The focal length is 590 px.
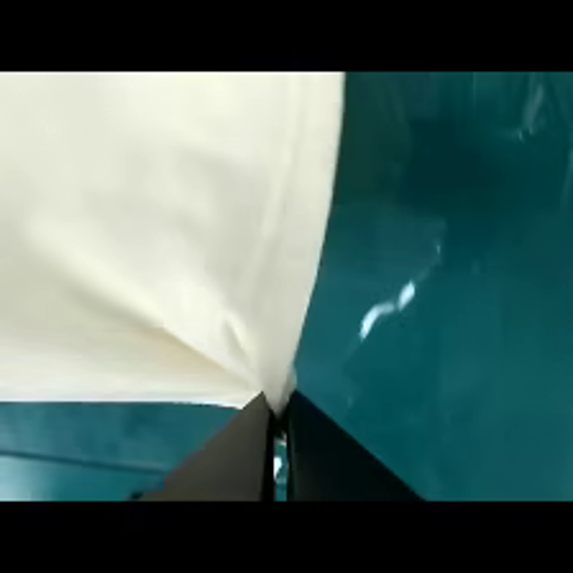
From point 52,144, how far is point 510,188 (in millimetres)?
199

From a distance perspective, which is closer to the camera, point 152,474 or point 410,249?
point 410,249

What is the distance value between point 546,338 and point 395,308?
2.62 inches

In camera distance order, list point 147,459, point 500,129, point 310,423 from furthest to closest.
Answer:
point 147,459, point 500,129, point 310,423

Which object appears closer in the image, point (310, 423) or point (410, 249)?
point (310, 423)

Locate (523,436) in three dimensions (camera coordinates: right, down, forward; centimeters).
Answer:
(13.5, 5.8, 28.9)

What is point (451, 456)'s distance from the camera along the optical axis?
0.307 metres

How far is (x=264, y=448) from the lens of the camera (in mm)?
126

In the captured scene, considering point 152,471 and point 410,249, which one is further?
point 152,471

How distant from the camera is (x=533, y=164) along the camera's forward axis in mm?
230

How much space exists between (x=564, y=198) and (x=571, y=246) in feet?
0.070

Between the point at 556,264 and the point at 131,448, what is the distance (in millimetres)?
247

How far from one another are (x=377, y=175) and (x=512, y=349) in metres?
0.102

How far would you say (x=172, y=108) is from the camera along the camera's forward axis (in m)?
0.250

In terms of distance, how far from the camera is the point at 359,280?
0.273 m

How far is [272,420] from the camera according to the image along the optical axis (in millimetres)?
143

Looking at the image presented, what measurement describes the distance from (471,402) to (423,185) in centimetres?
11.2

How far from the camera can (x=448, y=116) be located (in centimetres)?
23.0

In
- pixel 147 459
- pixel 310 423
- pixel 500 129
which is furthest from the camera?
pixel 147 459

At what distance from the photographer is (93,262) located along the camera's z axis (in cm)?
28.8

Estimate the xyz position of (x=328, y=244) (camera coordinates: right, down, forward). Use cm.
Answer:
(3.6, -3.4, 26.7)

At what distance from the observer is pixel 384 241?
0.261 metres

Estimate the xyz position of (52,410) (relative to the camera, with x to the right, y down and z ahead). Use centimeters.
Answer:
(-11.9, 5.6, 35.6)
